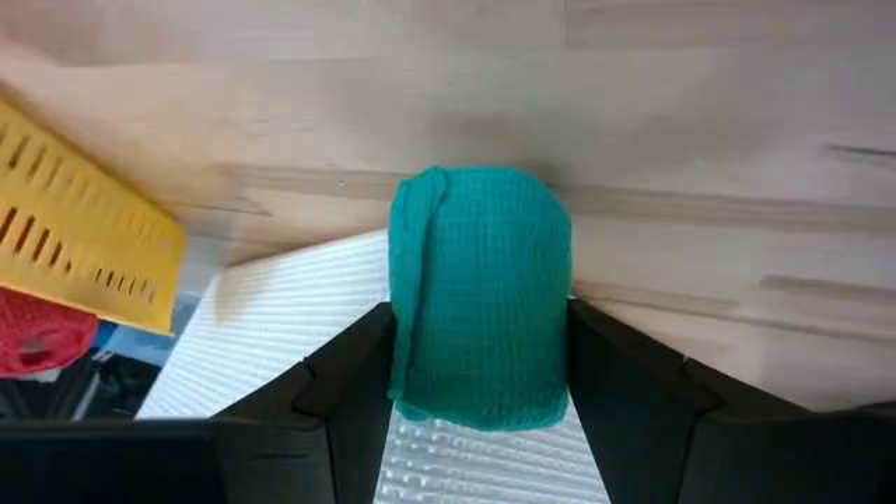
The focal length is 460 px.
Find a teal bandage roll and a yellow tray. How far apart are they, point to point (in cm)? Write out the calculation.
Teal bandage roll: pixel (480, 230), depth ≈ 10.0 cm
Yellow tray: pixel (91, 242), depth ≈ 18.8 cm
Gap across the image ≈ 15.5 cm
Depth gap = 18.8 − 10.0 = 8.8 cm
Straight-line distance = √(gap across the image² + depth gap²) = √(15.5² + 8.8²) = 17.8 cm
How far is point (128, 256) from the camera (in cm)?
20.7
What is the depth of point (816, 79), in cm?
7.2
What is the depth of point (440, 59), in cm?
8.9
